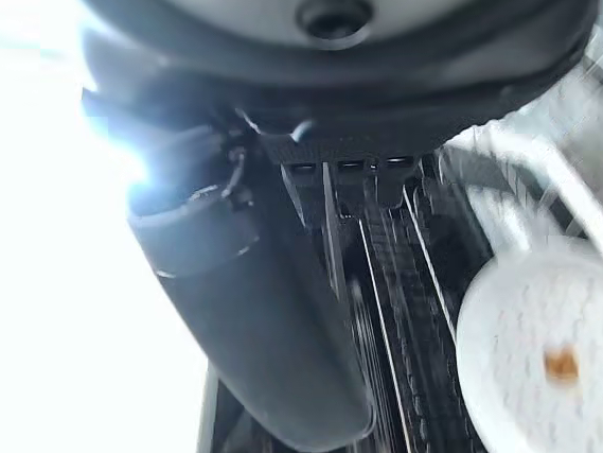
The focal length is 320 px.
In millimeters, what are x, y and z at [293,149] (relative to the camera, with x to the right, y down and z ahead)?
(-2, -17, 71)

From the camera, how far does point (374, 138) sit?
2.63 inches

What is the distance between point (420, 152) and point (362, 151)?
15 millimetres

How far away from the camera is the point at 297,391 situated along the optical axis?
75mm

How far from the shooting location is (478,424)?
0.882 ft

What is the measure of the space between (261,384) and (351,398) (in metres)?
0.026

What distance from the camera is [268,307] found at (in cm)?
6.4

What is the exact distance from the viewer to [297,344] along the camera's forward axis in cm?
6.9

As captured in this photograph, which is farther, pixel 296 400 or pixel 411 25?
pixel 296 400

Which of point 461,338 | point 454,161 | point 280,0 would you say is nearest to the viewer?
point 280,0

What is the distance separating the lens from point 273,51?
0.047 metres

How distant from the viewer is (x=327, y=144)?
70 mm

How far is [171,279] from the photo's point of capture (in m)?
0.062

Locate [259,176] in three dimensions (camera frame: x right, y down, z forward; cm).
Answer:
(-0.8, -0.9, 6.1)

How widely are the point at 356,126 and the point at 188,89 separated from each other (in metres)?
0.029

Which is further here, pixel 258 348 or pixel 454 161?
pixel 454 161

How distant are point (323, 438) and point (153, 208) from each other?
2.94 inches

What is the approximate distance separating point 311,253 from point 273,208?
0.051 ft

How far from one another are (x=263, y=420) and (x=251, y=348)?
27 mm

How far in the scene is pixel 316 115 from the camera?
0.056 metres

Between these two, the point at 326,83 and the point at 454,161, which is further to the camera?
the point at 454,161

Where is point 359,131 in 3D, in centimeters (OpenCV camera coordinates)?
(1.1, -1.8, 6.2)

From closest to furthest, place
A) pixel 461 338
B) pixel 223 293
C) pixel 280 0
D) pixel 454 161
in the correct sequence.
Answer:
pixel 280 0 → pixel 223 293 → pixel 461 338 → pixel 454 161
